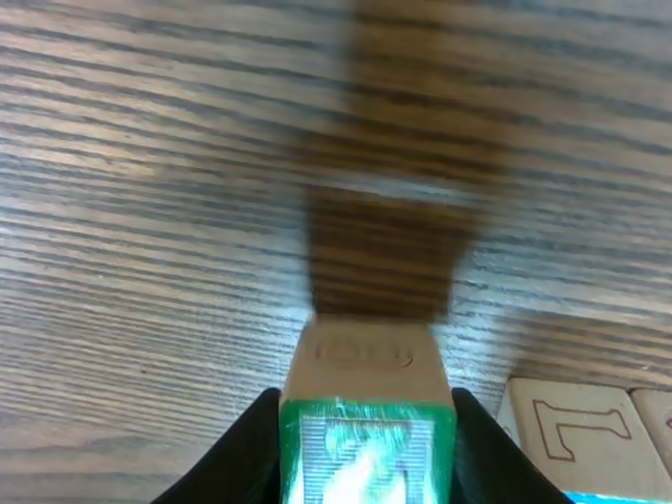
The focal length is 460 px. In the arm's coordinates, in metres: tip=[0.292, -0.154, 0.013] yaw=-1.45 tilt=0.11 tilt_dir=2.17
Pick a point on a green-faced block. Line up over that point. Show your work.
Green-faced block: pixel (364, 419)
Spot straight below the gripper: (354, 414)
Gap right in the picture ≈ 0.004 m
Gap up in the picture ≈ 0.014 m
Picture right, in the arm's axes = (cos(yaw), sin(yaw)) = (cos(-1.45), sin(-1.45)) = (0.121, -0.993)
Picture up, in the arm's axes = (-sin(yaw), cos(yaw)) = (0.993, 0.121)
Move = gap right × picture right + gap up × picture up = 0.004 × (0.121, -0.993) + 0.014 × (0.993, 0.121) = (0.014, -0.002) m
New position = tip + move = (0.292, -0.154) + (0.014, -0.002) = (0.306, -0.156) m
Distance to move = √(0.014² + (-0.002)²) = 0.014 m
Lined up before the move (within 0.02 m)? 0.014 < 0.02, so yes
